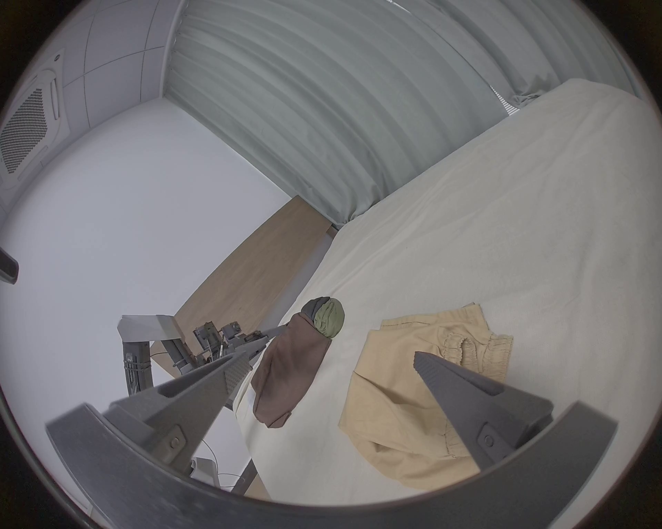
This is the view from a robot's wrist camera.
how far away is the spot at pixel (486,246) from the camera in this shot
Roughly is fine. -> 11 in
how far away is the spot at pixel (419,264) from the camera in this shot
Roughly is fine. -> 17 in
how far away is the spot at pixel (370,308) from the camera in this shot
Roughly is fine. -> 18 in
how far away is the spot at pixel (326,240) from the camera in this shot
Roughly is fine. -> 56 in
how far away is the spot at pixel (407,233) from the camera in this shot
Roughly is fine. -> 23 in
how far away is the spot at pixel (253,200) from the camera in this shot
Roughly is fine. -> 50 in
